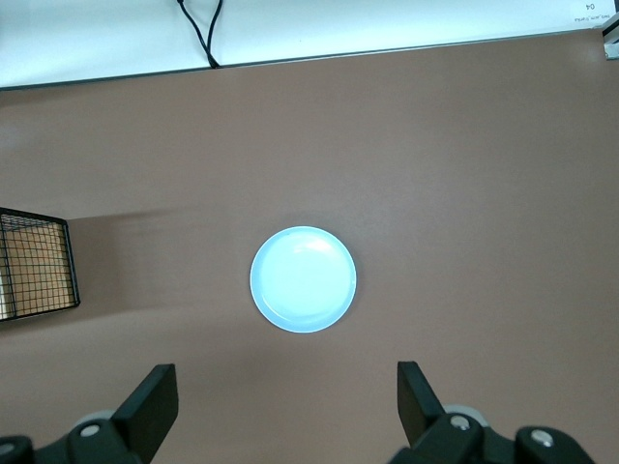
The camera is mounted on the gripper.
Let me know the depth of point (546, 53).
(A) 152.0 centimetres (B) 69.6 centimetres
B
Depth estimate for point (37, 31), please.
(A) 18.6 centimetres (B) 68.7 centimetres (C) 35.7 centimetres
B
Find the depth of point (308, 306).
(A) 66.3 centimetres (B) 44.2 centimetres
A
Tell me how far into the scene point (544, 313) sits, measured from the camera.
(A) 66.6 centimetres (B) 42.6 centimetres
A
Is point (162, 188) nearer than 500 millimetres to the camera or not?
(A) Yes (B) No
B
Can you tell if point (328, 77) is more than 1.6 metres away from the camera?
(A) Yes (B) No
B
